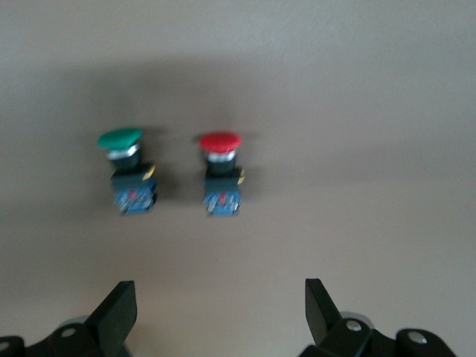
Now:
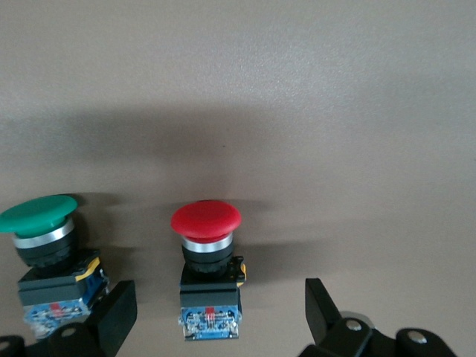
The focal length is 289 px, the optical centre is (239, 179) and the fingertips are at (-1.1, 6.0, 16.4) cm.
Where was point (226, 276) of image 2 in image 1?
[232, 175]
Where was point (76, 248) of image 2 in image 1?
[140, 161]
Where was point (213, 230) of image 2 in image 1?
[223, 147]
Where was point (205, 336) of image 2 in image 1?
[219, 214]
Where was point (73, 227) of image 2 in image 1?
[139, 147]
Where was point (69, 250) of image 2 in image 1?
[137, 162]
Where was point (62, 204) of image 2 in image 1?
[133, 132]
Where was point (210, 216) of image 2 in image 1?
[222, 138]
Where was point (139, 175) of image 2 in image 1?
[177, 114]
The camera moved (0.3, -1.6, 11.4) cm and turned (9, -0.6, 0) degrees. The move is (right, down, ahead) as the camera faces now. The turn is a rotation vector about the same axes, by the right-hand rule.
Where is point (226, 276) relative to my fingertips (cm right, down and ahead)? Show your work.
Match in image 1: (232, 175)
Lens distortion: small
With the camera's turn undone = (232, 175) rotated by (-9, 0.6, 0) degrees = (235, 221)
Disparity in y = 221 − 276 = -55 px
Pixels from centre = 221 − 179 = 42 px
Depth = (focal length × move down − pixels from centre × move ahead) ÷ disparity = (289 × (-1.6) − 42 × 11.4) ÷ (-55) = (-462.4 − 478.8) ÷ (-55) = -941.2 ÷ (-55) = 17.1 cm
Right of the camera = (x − centre x) × depth ÷ focal length = (226 − 239) × 17.1 ÷ 289 = -0.8 cm
Down from the camera = (y − centre y) × depth ÷ focal length = (276 − 179) × 17.1 ÷ 289 = 5.7 cm
Offset = (right, down, depth) − fingertips = (-0.8, 5.7, 17.1) − (-1.1, 6.0, 16.4) = (0.3, -0.3, 0.7) cm
If I closed now, would that point be between the fingertips? maybe
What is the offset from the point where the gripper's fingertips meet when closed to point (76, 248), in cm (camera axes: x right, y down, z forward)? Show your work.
Match in image 1: (140, 161)
Lens distortion: small
With the camera's turn undone = (140, 161) rotated by (-9, 0.6, 0) degrees = (143, 206)
Disparity in x = 143 − 76 = 67 px
Pixels from centre = 143 − 239 = -96 px
Depth = (focal length × move right − pixels from centre × move ahead) ÷ disparity = (289 × 0.3 − (-96) × 11.4) ÷ 67 = (86.7 − (-1094.4)) ÷ 67 = 1181.1 ÷ 67 = 17.6 cm
Right of the camera = (x − centre x) × depth ÷ focal length = (76 − 239) × 17.6 ÷ 289 = -9.9 cm
Down from the camera = (y − centre y) × depth ÷ focal length = (248 − 179) × 17.6 ÷ 289 = 4.2 cm
Offset = (right, down, depth) − fingertips = (-9.9, 4.2, 17.6) − (-1.1, 6.0, 16.4) = (-8.8, -1.8, 1.2) cm
If I closed now, would that point be between the fingertips? no
